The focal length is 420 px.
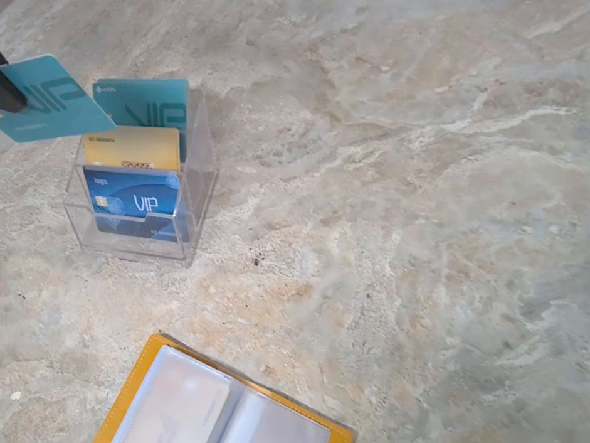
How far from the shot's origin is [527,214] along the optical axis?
34.1cm

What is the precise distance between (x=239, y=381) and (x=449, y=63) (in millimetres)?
321

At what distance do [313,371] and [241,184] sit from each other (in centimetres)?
16.7

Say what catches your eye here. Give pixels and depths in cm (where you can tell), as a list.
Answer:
- clear acrylic stand (199, 194)
- teal credit card (63, 110): 24.0 cm
- gold card (133, 147): 33.8 cm
- blue card (133, 199): 33.6 cm

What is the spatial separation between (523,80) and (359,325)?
0.805ft

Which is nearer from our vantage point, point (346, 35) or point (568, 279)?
point (568, 279)

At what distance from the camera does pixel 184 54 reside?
47.9cm

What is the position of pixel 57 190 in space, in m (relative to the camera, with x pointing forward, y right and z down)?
(0.398, -0.238, -0.029)

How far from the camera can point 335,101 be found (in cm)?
41.9

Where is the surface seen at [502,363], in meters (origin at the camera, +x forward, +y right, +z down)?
(0.286, 0.130, 0.088)

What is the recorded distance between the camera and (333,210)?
35.7 centimetres

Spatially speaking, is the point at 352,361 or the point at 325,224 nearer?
the point at 352,361

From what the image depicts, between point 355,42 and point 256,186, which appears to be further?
point 355,42

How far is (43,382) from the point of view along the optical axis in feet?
0.972

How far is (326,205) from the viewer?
1.181 feet

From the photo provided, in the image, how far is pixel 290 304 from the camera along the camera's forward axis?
31.7cm

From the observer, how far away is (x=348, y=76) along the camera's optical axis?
43.4 cm

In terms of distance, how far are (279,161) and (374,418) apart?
21.5 cm
